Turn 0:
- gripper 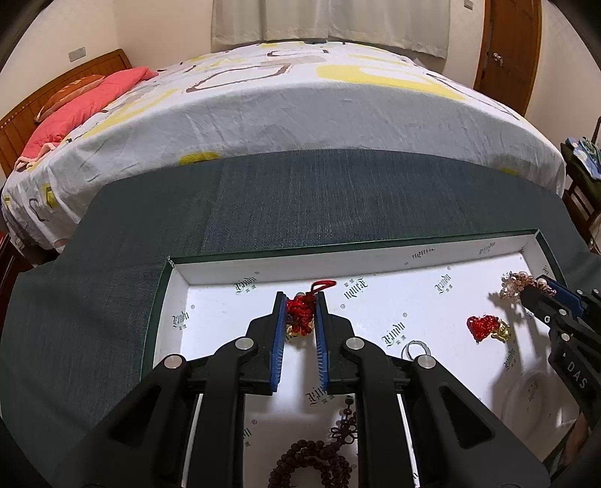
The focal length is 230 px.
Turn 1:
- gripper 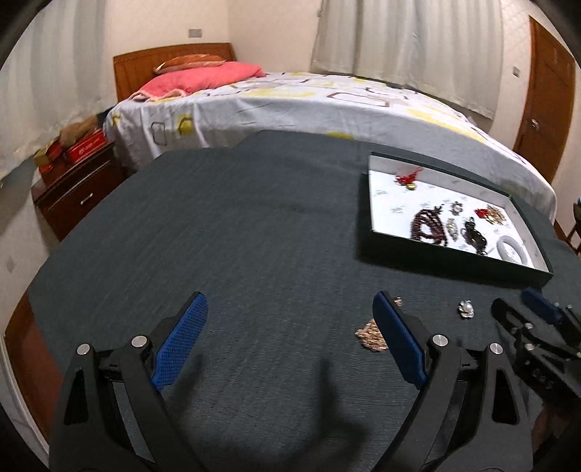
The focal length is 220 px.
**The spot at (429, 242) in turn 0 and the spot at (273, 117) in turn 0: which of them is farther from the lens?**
spot at (273, 117) in turn 0

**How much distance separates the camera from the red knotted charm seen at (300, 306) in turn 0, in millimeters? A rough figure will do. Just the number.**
121

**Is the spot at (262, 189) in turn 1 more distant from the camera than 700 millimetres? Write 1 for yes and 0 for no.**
0

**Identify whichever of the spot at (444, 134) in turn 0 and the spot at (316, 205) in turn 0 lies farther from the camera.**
spot at (444, 134) in turn 0

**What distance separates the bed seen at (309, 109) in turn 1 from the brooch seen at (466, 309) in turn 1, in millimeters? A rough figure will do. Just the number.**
590

